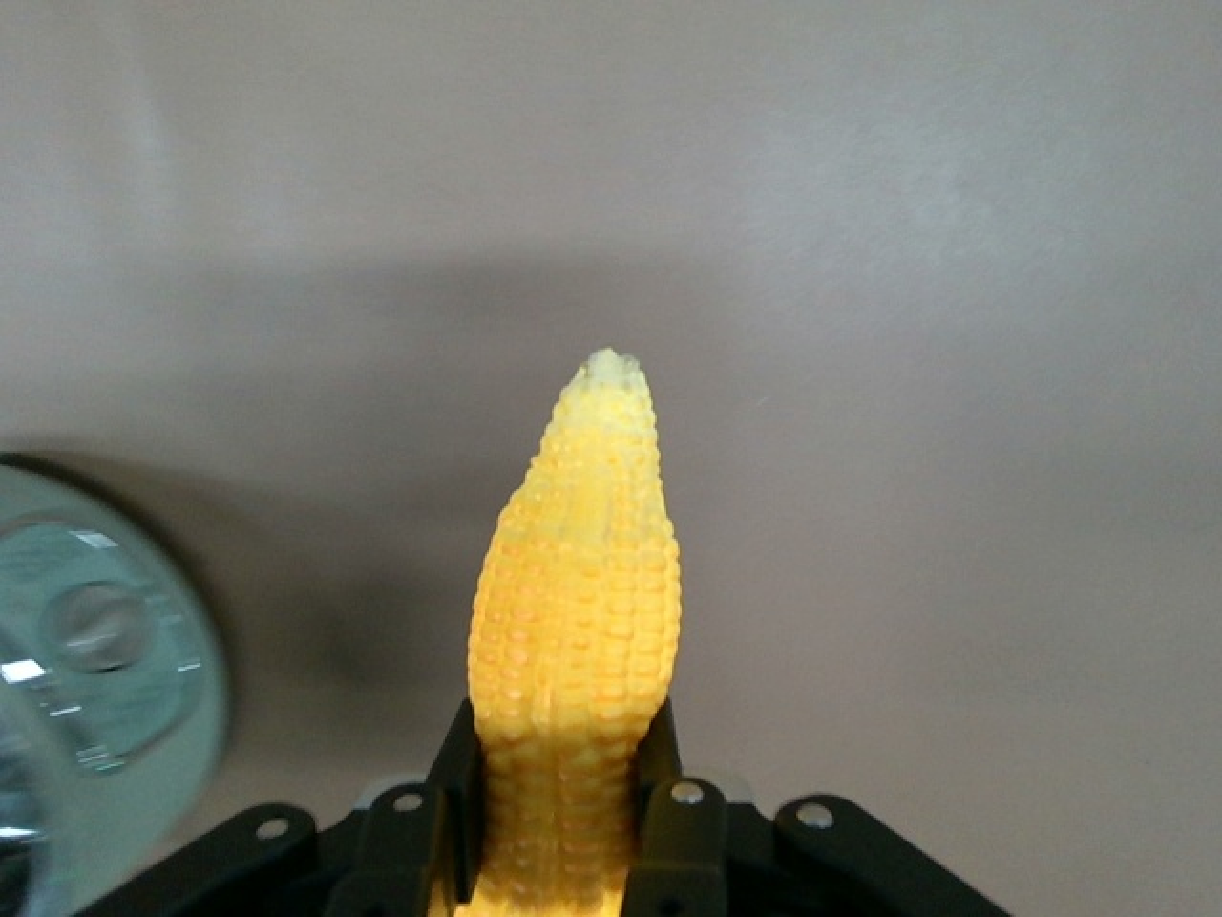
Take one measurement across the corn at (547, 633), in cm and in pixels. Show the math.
Actual span ~ 3.9 cm
Opposite edges: (473, 631), (677, 637)
Apparent span = sqrt((677 - 473)**2 + (637 - 631)**2) = 204 px
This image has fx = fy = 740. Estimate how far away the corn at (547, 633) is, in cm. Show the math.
Distance = focal length * actual span / apparent span = 740 * 3.9 / 204 = 14.1 cm
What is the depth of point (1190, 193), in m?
0.32
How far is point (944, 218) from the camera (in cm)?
33.0
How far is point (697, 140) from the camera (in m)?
0.33
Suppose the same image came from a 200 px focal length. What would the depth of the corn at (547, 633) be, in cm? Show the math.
Distance = focal length * actual span / apparent span = 200 * 3.9 / 204 = 3.8 cm
